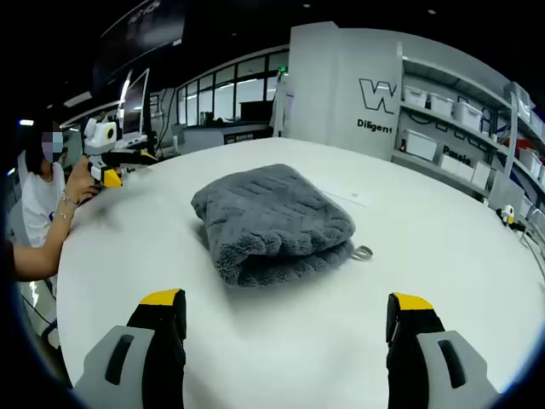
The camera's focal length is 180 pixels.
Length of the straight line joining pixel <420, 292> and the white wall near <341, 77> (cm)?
280
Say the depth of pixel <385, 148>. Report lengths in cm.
207
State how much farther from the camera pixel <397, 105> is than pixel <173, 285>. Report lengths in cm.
113
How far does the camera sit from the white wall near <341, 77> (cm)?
194
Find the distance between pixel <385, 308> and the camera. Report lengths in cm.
15
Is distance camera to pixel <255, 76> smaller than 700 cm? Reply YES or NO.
YES
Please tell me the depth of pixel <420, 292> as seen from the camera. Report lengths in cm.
15
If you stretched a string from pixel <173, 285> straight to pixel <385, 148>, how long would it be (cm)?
264
